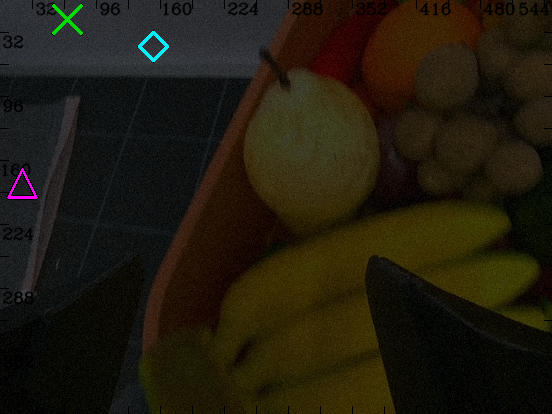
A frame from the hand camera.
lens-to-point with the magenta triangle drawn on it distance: 448 millimeters.
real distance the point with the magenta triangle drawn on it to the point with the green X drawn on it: 197 millimeters.
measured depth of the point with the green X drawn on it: 447 millimeters.
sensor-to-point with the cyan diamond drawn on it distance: 463 millimeters.
